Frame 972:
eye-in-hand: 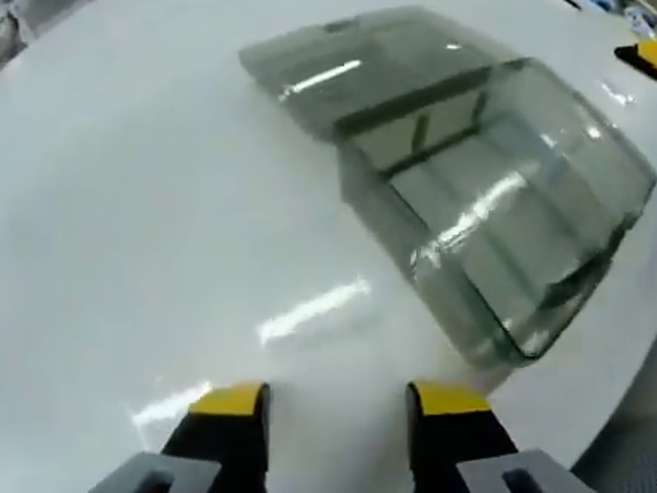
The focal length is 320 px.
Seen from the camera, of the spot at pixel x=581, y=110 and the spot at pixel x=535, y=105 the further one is the spot at pixel x=535, y=105.
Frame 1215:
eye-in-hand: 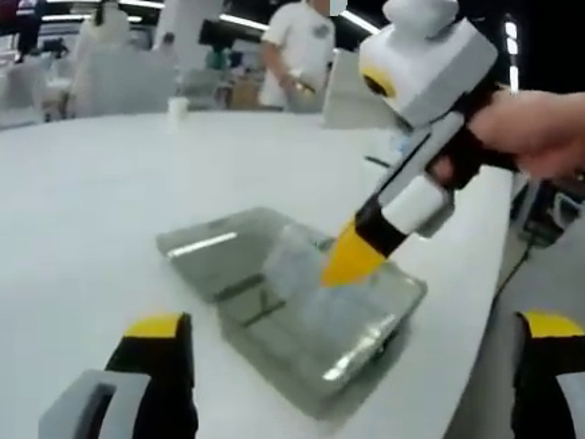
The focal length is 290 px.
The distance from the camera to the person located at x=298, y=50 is 145.7cm.
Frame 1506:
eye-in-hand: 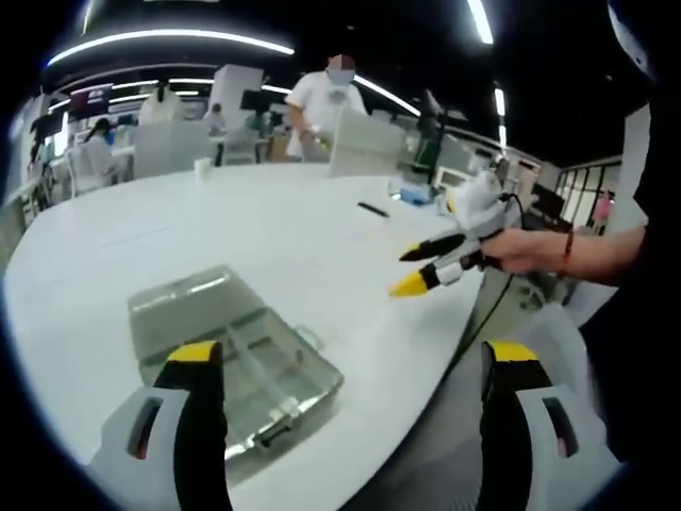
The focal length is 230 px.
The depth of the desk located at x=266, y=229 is 47.9cm.
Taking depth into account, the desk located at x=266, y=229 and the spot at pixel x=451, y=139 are 537.2cm apart.
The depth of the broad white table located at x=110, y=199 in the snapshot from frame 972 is 17.4cm.
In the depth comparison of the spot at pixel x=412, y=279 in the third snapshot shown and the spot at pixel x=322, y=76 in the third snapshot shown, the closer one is the spot at pixel x=412, y=279 in the third snapshot shown.
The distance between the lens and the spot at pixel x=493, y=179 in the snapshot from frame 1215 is 99.6cm.
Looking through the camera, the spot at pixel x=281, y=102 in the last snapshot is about 385.2cm away.
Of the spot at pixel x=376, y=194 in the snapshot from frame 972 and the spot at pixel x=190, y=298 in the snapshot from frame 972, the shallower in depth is the spot at pixel x=376, y=194 in the snapshot from frame 972.
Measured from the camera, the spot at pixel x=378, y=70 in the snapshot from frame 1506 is 362.0cm away.
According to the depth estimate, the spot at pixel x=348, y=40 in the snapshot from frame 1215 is 425.1cm from the camera.
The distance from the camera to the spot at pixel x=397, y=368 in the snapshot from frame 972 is 12.8cm.
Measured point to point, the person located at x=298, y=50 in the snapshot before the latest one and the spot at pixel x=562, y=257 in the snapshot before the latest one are 164.0cm apart.
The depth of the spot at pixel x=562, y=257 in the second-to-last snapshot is 21.8cm.
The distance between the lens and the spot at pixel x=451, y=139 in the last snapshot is 448.9cm.
